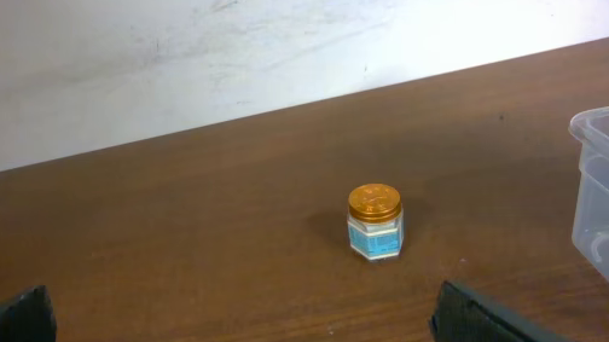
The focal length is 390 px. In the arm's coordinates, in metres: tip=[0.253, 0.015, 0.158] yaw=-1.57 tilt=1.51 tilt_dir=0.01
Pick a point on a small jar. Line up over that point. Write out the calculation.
Small jar: at (376, 231)
Where the gripper would land: below the image
Offset right in the image ~ 0.070 m
Offset up in the image ~ 0.170 m
Image right, in the arm's axes = (cos(yaw), sin(yaw)) = (cos(-1.57), sin(-1.57)) = (0.001, -1.000)
Image up, in the arm's axes = (-sin(yaw), cos(yaw)) = (1.000, 0.001)
Move = offset right * image right + offset up * image up = 0.070 * (0.001, -1.000) + 0.170 * (1.000, 0.001) = (0.170, -0.070) m
New position = tip + move = (0.253, 0.015) + (0.170, -0.070) = (0.423, -0.055) m
Distance to move = sqrt(0.170**2 + (-0.070)**2) = 0.184 m
Already lined up (within 0.02 m)? 0.184 >= 0.02, so no
